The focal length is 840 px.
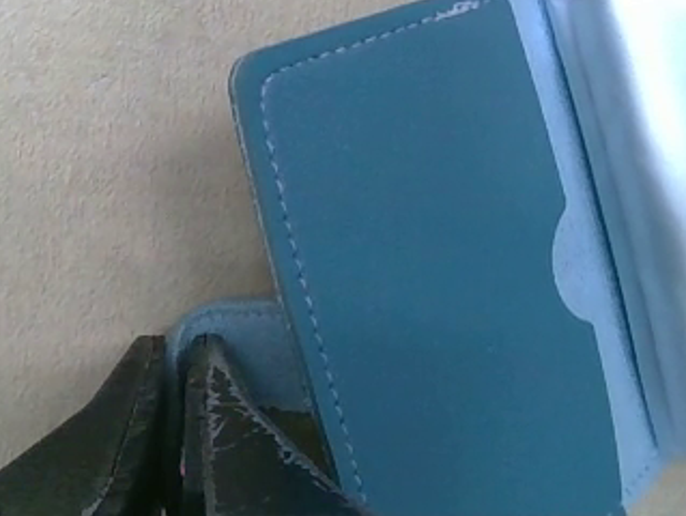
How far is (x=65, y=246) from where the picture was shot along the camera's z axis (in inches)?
5.62

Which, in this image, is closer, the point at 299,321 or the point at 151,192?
the point at 299,321

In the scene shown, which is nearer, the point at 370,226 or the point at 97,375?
the point at 370,226

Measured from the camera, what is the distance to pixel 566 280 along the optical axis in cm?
14.8

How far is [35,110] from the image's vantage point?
5.42 inches

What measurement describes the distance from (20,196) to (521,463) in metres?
0.094

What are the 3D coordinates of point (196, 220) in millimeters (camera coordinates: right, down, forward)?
(-27, -7, 149)

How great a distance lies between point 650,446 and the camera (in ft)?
0.545

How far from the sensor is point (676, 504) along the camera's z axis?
0.189m

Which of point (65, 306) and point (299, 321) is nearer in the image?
point (299, 321)

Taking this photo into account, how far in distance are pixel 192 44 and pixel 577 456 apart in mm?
96

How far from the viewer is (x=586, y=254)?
0.153 m

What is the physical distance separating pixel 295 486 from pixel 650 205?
0.097 metres

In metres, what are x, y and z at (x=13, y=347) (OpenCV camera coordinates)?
(-0.058, 0.016, 0.143)

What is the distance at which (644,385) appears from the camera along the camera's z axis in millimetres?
164

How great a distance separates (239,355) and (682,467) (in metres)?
0.104

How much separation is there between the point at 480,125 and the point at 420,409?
0.145ft

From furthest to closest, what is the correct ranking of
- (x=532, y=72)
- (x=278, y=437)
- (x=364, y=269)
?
(x=532, y=72) > (x=364, y=269) > (x=278, y=437)

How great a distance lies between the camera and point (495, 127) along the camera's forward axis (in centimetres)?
13.5

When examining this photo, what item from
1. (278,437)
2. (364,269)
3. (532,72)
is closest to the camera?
(278,437)

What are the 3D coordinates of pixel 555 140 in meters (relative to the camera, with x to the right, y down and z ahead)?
(0.035, -0.020, 0.147)

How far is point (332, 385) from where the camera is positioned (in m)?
0.118

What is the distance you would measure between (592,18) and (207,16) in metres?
0.066
